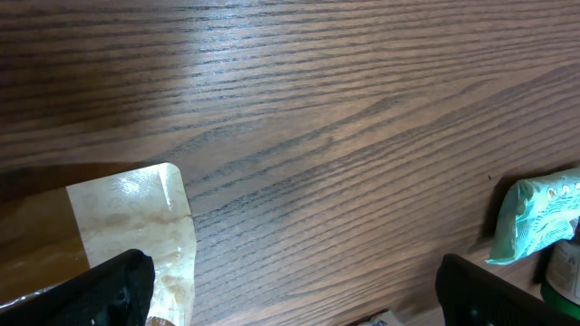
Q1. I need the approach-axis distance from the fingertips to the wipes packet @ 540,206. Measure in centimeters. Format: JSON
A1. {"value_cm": 11.9}

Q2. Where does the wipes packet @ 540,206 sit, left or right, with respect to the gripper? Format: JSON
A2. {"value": "right"}

